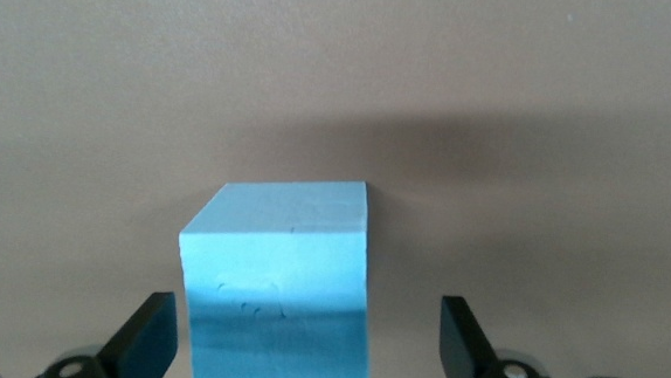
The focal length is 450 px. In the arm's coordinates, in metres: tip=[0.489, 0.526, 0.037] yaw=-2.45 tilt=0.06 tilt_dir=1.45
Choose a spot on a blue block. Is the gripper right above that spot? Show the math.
Blue block: pixel (278, 291)
Where the gripper would land: (312, 304)
Gap right in the picture ≈ -0.008 m
Gap up in the picture ≈ 0.017 m
Picture right, in the arm's axes = (cos(yaw), sin(yaw)) = (cos(-2.45), sin(-2.45)) = (-0.770, -0.638)
Picture up, in the arm's axes = (-sin(yaw), cos(yaw)) = (0.638, -0.770)
Move = gap right * picture right + gap up * picture up = -0.008 * (-0.770, -0.638) + 0.017 * (0.638, -0.770) = (0.017, -0.008) m
New position = tip + move = (0.489, 0.526) + (0.017, -0.008) = (0.506, 0.518) m
Length of the move = sqrt(0.017^2 + (-0.008)^2) = 0.019 m
Lined up (within 0.02 m)? 0.019 < 0.02, so yes
